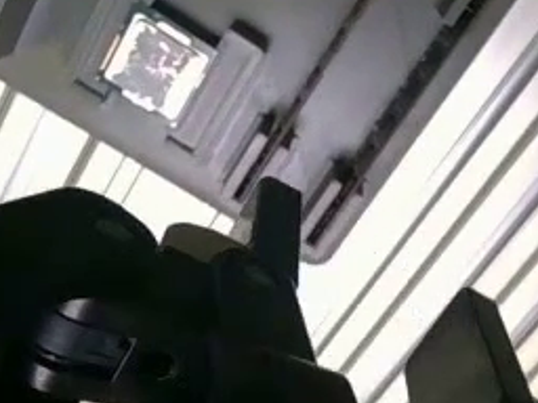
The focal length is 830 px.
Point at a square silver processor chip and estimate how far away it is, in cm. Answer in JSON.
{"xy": [156, 64], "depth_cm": 32.8}
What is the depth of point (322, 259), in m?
0.38
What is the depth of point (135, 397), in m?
0.10
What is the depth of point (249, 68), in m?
0.33
